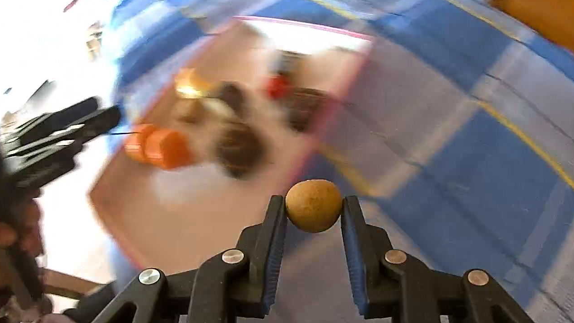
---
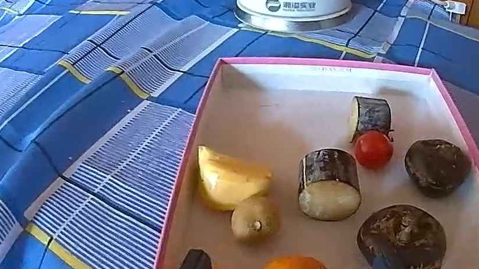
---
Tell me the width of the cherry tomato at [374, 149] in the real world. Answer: approximately 2.7 centimetres
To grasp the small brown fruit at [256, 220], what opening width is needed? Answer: approximately 2.6 centimetres
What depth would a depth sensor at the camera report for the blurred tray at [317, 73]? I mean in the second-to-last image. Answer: approximately 29.7 centimetres
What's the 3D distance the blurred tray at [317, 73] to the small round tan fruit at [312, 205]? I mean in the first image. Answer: approximately 20.9 centimetres
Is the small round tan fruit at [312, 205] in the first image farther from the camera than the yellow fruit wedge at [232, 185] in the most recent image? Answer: nope
